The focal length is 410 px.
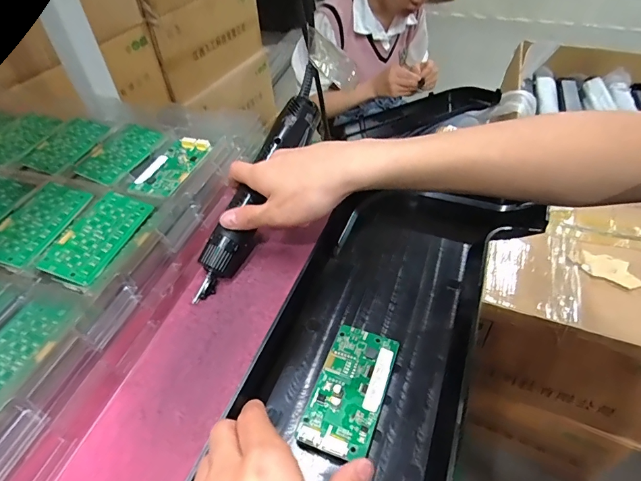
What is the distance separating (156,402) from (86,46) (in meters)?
0.49

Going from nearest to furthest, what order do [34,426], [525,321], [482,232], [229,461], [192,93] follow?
[229,461] < [34,426] < [482,232] < [525,321] < [192,93]

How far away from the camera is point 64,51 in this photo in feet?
1.78

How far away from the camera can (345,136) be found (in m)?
1.24

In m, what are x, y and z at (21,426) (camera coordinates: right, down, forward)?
(-0.183, 0.114, 0.250)

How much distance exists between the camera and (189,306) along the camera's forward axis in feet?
1.19

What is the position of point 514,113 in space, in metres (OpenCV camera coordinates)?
(0.484, -0.315, 1.017)

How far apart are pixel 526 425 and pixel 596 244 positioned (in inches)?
15.44

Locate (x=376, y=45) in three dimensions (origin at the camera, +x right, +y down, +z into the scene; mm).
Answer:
(155, -542, 1135)

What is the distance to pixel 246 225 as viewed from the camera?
35.7 centimetres

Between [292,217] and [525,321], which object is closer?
[292,217]

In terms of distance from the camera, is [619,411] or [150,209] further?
[619,411]

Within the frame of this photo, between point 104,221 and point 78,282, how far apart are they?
0.204 feet

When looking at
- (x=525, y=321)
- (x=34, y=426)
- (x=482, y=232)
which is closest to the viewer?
(x=34, y=426)

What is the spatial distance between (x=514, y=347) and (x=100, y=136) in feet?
2.29

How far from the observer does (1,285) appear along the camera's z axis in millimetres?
321

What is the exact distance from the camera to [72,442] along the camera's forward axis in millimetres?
282

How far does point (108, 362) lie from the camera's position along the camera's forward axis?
31.1cm

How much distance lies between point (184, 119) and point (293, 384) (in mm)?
1248

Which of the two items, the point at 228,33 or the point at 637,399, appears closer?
the point at 637,399

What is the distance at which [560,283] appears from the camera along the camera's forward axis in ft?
2.31

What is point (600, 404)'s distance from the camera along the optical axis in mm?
709

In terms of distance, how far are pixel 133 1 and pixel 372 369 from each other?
1.24m
